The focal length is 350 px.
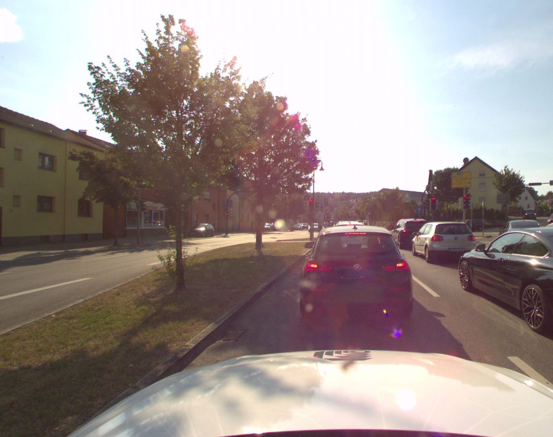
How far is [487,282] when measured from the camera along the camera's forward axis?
695 cm

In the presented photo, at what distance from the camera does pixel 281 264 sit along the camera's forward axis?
11470 mm

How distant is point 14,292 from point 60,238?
1997cm

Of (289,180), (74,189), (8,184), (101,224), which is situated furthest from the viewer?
(101,224)

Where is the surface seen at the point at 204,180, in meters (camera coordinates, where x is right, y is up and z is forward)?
(-1.44, 0.80, 7.81)

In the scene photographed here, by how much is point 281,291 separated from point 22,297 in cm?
534

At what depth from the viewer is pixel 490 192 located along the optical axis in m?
61.1

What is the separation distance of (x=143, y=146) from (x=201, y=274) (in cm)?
435

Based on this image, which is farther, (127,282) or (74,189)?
(74,189)

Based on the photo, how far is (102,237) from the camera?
1354 inches

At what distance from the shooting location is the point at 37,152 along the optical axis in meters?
25.1

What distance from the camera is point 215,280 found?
8.65 meters

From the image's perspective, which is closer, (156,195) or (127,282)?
(127,282)

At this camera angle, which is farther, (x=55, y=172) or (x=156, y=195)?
(x=156, y=195)

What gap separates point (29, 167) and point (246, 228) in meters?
44.4

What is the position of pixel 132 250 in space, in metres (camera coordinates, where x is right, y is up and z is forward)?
(-8.05, -1.84, 22.24)

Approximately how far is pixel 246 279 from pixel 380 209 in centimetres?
6856

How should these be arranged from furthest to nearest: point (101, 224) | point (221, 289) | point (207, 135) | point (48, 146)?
point (101, 224) > point (48, 146) > point (221, 289) > point (207, 135)

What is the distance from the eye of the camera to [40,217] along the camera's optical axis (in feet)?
83.4

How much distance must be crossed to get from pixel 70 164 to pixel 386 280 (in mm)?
28191

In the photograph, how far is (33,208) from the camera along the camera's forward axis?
979 inches

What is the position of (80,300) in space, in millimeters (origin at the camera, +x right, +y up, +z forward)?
(-3770, -1605, 7757)

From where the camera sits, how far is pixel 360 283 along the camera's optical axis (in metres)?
4.76
